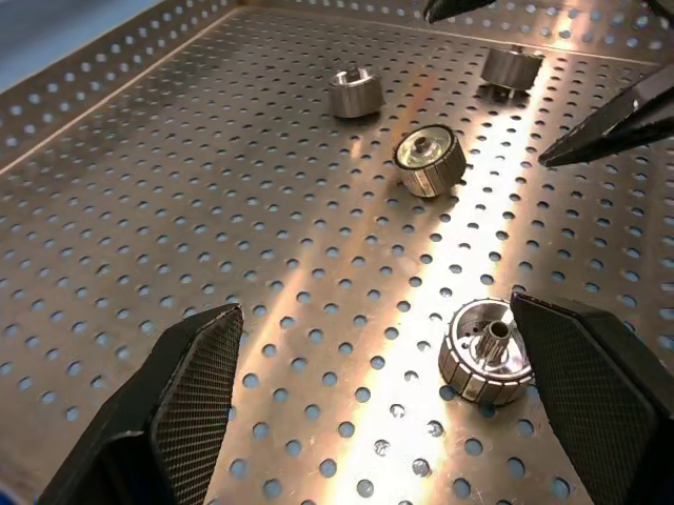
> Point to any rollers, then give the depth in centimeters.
(487,364), 14.9 centimetres
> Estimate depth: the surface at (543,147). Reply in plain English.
Its depth is about 24.6 centimetres.
